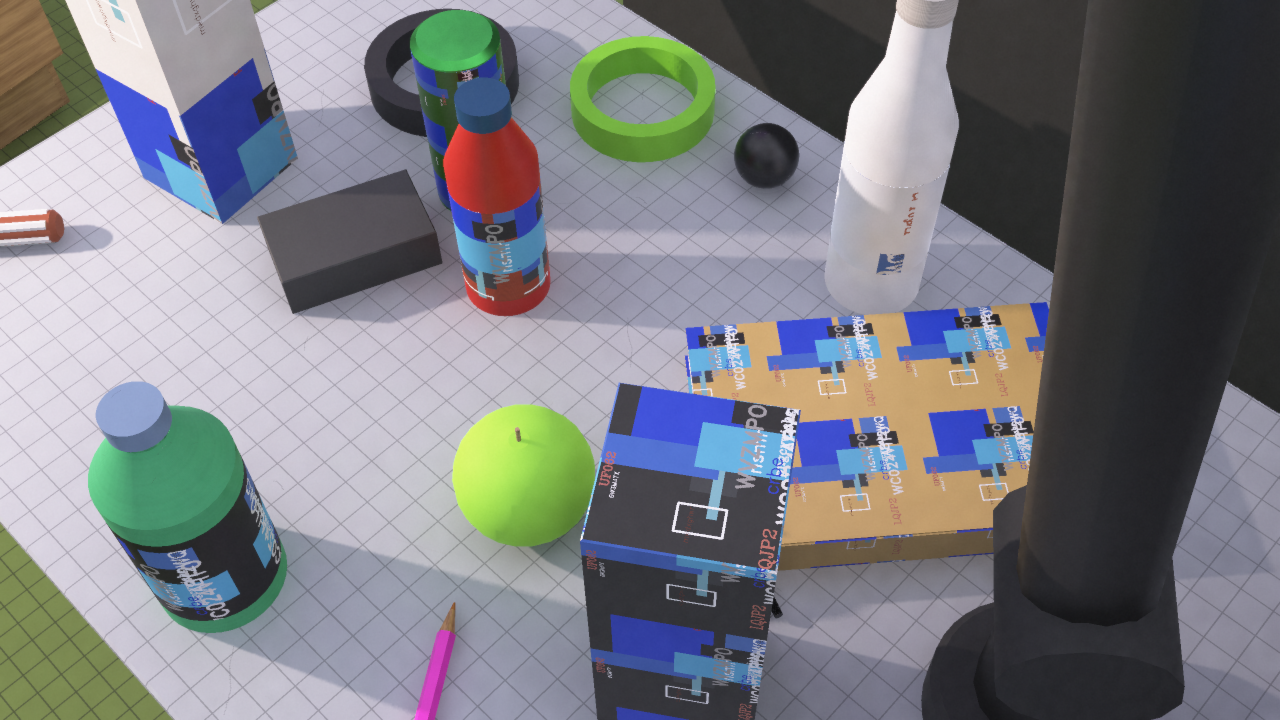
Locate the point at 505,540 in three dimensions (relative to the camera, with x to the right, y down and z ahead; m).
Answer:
(-0.071, 0.095, 0.719)

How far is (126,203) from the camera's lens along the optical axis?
35.64 inches

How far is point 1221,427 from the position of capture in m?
0.792

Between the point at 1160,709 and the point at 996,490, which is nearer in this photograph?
the point at 1160,709

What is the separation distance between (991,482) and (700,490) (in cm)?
27.0

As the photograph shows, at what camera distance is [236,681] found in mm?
707

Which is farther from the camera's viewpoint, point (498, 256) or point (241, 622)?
point (498, 256)

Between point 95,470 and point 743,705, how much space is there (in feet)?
1.052

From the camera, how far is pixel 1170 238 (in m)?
0.361

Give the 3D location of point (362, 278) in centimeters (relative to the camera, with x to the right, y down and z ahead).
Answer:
(-17.3, -5.1, 85.0)

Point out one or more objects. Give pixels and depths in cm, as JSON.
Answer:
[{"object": "book", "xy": [889, 423], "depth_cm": 76.2}]

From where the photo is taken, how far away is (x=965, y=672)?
0.669 m

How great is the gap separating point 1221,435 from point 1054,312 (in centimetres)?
41.9

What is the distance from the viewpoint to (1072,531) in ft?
1.622

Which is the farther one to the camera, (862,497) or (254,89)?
(254,89)

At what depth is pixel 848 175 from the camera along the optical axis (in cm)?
76.9

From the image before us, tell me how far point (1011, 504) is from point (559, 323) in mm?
337

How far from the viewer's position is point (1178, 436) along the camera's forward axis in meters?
0.436
